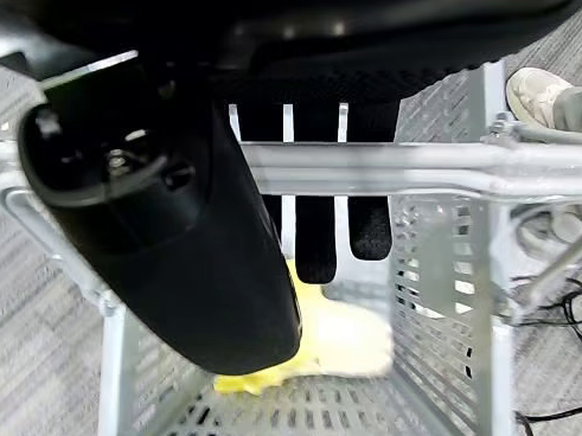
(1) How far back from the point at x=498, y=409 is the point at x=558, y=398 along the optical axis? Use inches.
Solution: 14.8
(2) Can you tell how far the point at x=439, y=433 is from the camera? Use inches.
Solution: 10.7
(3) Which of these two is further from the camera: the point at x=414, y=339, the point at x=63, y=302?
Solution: point at x=63, y=302
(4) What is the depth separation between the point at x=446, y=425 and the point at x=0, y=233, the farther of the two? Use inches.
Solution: 13.3
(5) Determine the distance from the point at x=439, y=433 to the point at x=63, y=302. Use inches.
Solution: 23.2
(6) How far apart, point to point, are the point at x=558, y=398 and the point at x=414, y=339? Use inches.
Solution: 18.7
